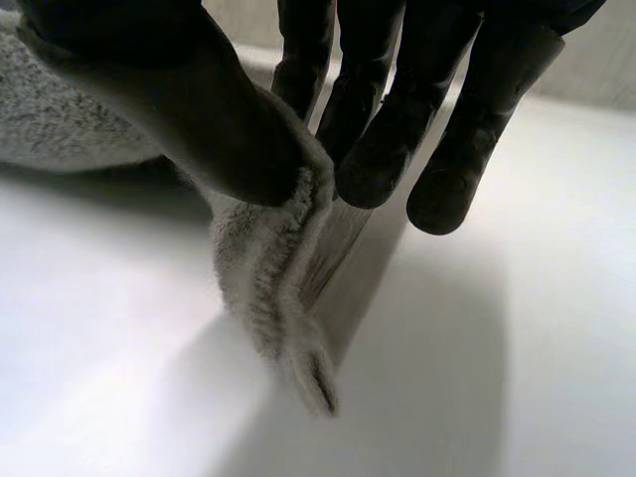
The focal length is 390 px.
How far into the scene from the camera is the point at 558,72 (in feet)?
1.795

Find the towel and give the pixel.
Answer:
[272, 279]

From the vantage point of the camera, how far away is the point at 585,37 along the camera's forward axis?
1.698ft

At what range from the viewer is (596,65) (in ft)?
1.724
